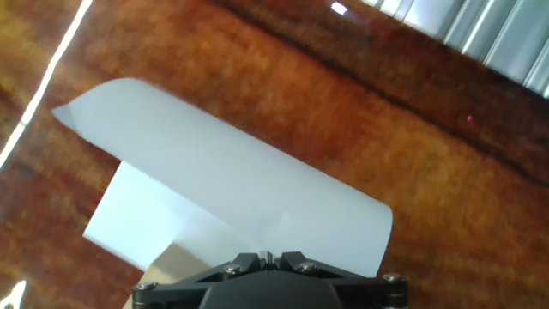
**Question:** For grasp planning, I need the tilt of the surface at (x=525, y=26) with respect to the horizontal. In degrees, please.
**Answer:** 0

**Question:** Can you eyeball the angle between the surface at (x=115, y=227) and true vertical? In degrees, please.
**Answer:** 89

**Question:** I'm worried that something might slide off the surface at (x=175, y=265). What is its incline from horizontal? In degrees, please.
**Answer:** 89

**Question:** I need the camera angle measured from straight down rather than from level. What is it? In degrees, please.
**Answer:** 5

